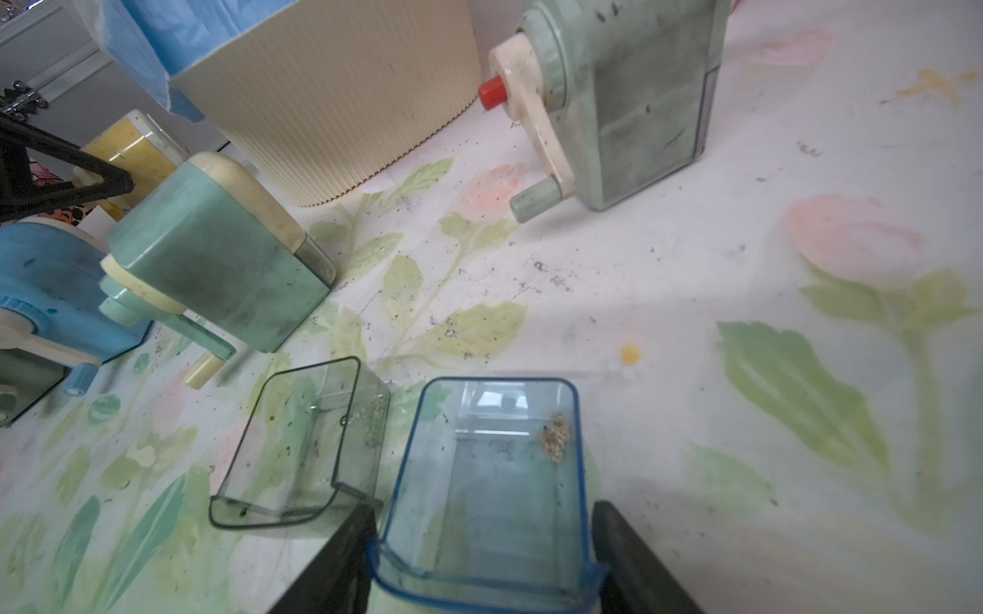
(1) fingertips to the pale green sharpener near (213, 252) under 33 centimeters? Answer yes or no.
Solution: yes
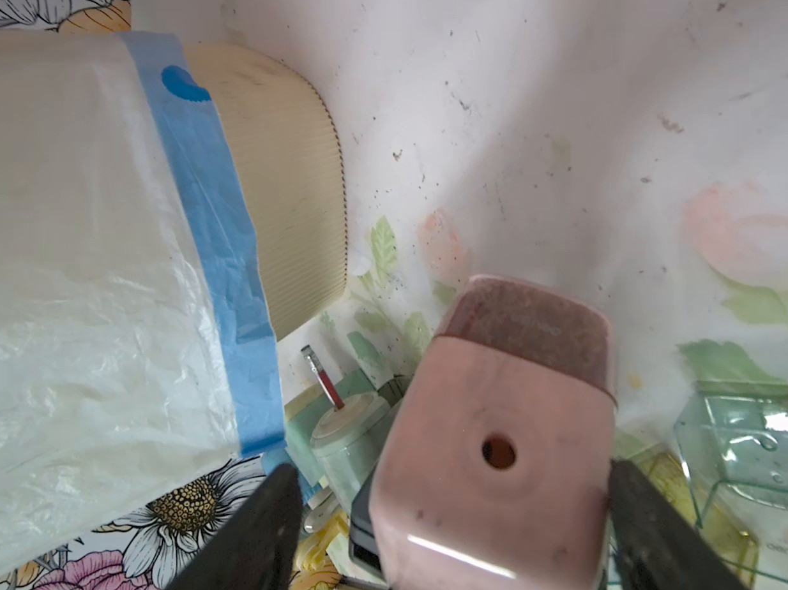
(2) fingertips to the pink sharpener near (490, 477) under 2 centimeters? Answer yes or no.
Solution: yes
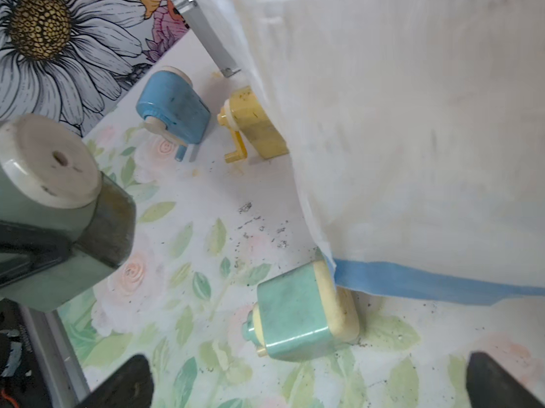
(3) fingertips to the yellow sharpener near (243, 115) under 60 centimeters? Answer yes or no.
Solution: yes
